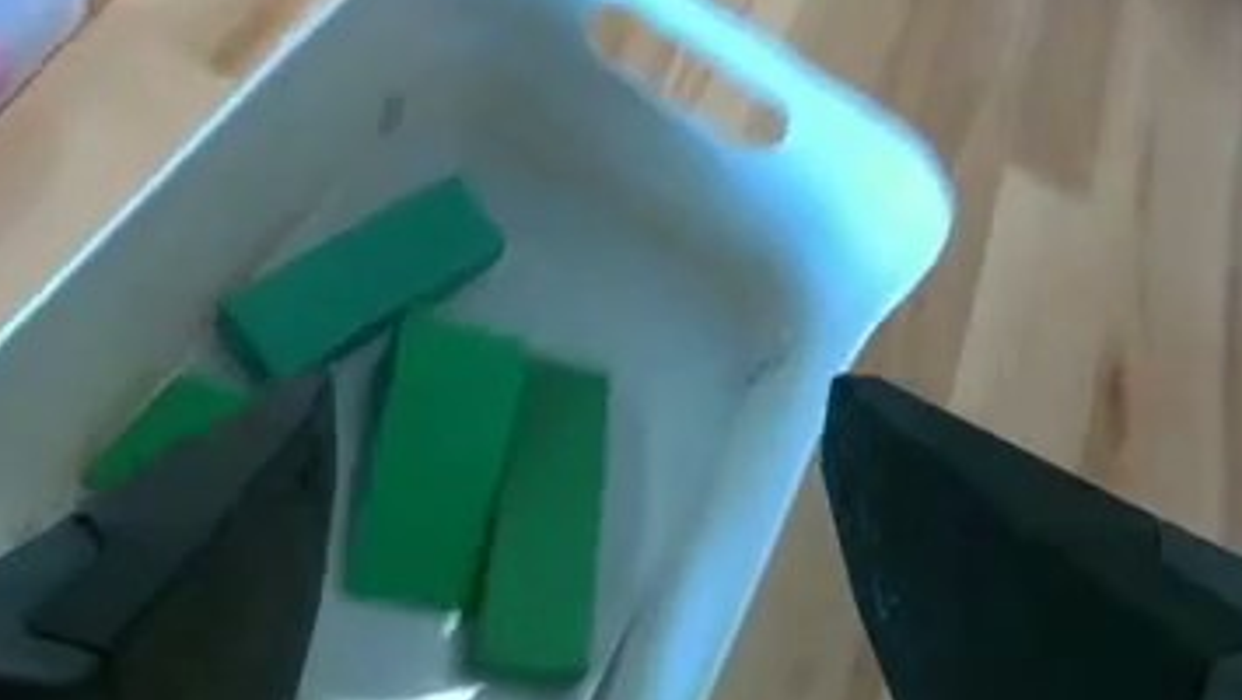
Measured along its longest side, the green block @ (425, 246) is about 7.3 centimeters.
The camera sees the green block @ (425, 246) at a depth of 28.9 centimeters.
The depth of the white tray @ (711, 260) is 31.8 centimeters.
